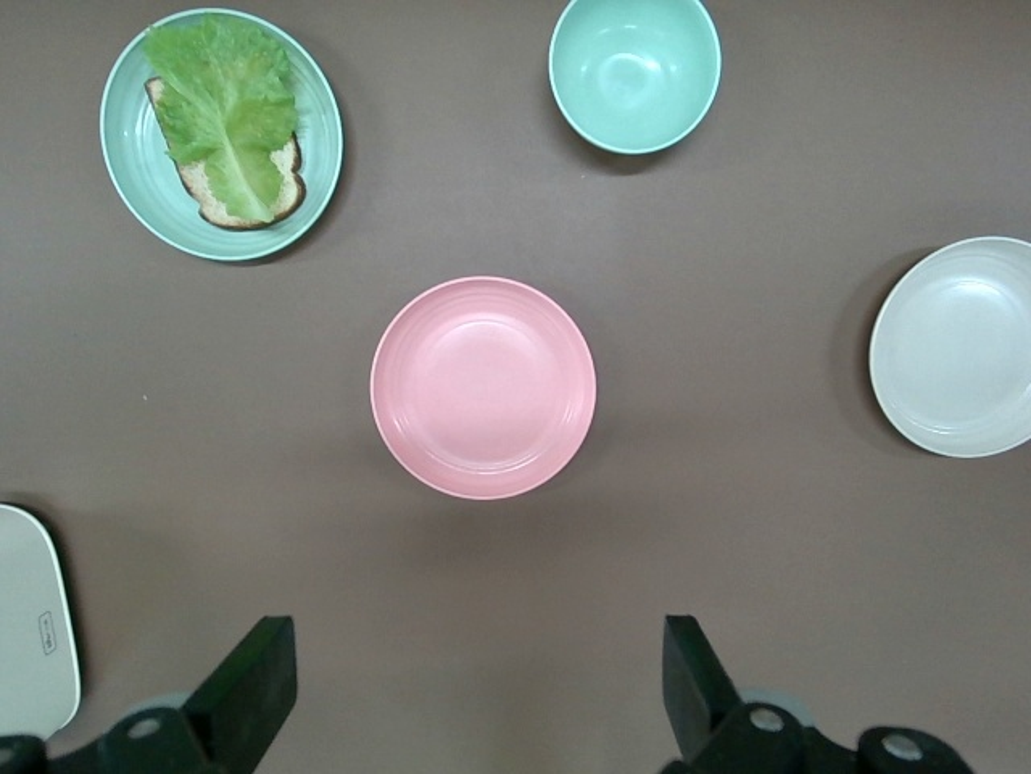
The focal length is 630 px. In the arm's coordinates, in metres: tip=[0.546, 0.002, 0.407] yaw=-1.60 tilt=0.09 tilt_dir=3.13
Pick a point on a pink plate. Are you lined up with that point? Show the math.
Pink plate: pixel (480, 366)
Going straight down, the gripper lands at: (508, 382)
Error right in the image: about -0.024 m
Error up in the image: about 0.014 m
Image right, in the arm's axes = (cos(yaw), sin(yaw)) = (cos(-1.60), sin(-1.60)) = (-0.029, -1.000)
Image up, in the arm's axes = (-sin(yaw), cos(yaw)) = (1.000, -0.029)
Move = error right * image right + error up * image up = -0.024 * (-0.029, -1.000) + 0.014 * (1.000, -0.029) = (0.015, 0.024) m
Goal = tip + move = (0.546, 0.002) + (0.015, 0.024) = (0.561, 0.026) m
Length of the move = sqrt(0.015^2 + 0.024^2) = 0.028 m
Lined up (within 0.02 m)? 0.028 >= 0.02, so no
